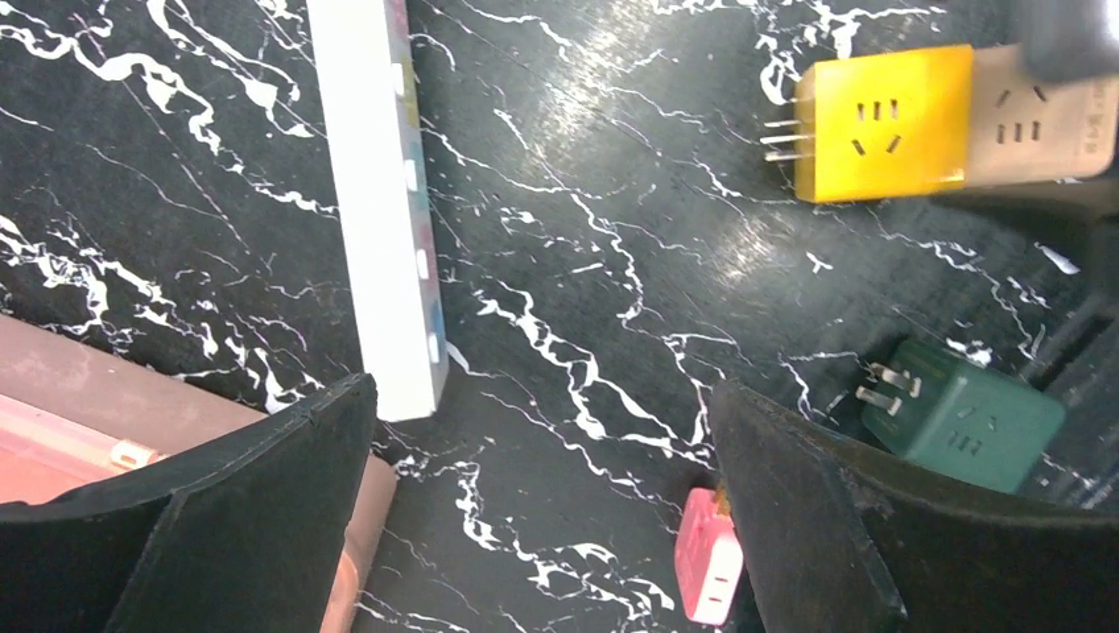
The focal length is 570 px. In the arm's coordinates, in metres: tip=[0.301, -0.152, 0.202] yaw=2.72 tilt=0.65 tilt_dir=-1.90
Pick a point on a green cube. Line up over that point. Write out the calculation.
Green cube: pixel (973, 429)
Spot straight below the gripper: (568, 280)
Offset right in the image ≈ 0.197 m
Offset up in the image ≈ -0.061 m
Image right, in the arm's axes = (cos(yaw), sin(yaw)) = (cos(2.72), sin(2.72)) = (-0.912, 0.409)
Image up, in the arm's axes = (-sin(yaw), cos(yaw)) = (-0.409, -0.912)
Move = offset right × image right + offset up × image up = 0.197 × (-0.912, 0.409) + (-0.061) × (-0.409, -0.912) = (-0.155, 0.136) m
Target = tip + move = (0.301, -0.152) + (-0.155, 0.136) = (0.146, -0.016) m
Distance to move = √((-0.155)² + 0.136²) = 0.206 m
Lined up to begin with (within 0.02 m)? 0.206 ≥ 0.02, so no
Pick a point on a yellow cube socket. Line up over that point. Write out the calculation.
Yellow cube socket: pixel (883, 104)
Spot straight below the gripper: (568, 280)
Offset right in the image ≈ 0.135 m
Offset up in the image ≈ 0.087 m
Image right, in the arm's axes = (cos(yaw), sin(yaw)) = (cos(2.72), sin(2.72)) = (-0.912, 0.409)
Image up, in the arm's axes = (-sin(yaw), cos(yaw)) = (-0.409, -0.912)
Move = offset right × image right + offset up × image up = 0.135 × (-0.912, 0.409) + 0.087 × (-0.409, -0.912) = (-0.159, -0.024) m
Target = tip + move = (0.301, -0.152) + (-0.159, -0.024) = (0.142, -0.176) m
Distance to move = √((-0.159)² + (-0.024)²) = 0.161 m
Lined up to begin with (within 0.02 m)? 0.161 ≥ 0.02, so no
